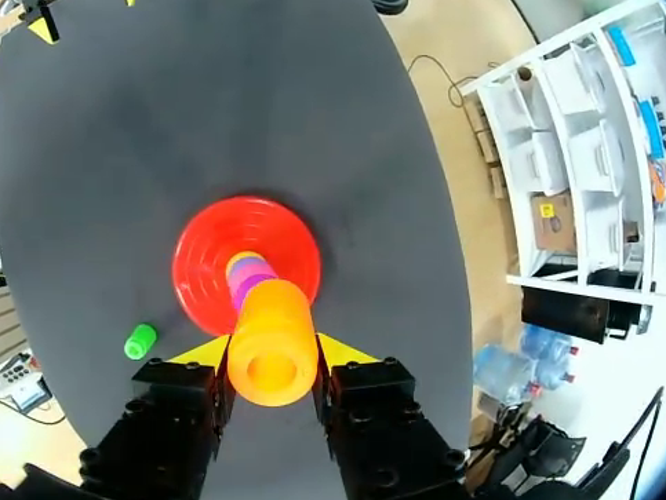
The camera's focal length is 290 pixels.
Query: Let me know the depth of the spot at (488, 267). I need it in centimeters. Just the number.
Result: 152.4
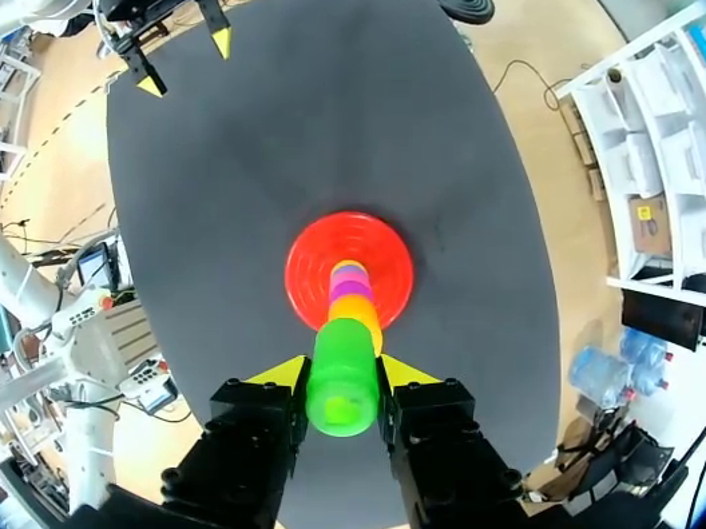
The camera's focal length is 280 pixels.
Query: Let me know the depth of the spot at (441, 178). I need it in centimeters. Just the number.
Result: 37.6
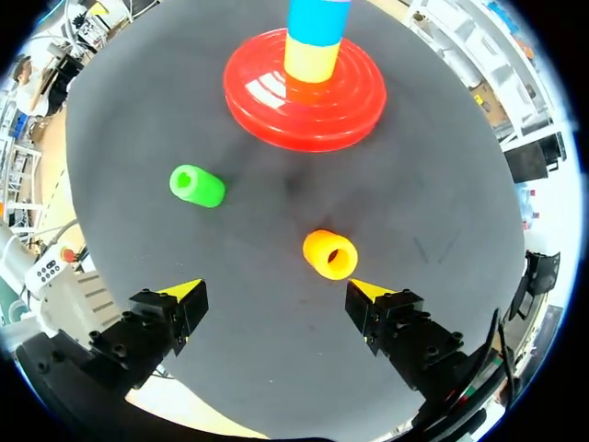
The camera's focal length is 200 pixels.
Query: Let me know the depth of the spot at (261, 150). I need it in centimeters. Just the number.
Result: 16.8
